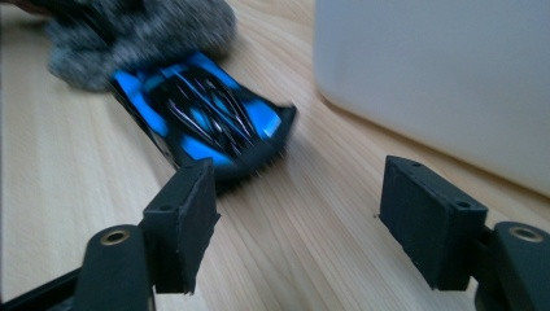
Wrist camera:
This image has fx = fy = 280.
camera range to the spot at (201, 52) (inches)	8.6
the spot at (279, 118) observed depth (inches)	6.5
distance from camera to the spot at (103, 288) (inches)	1.8
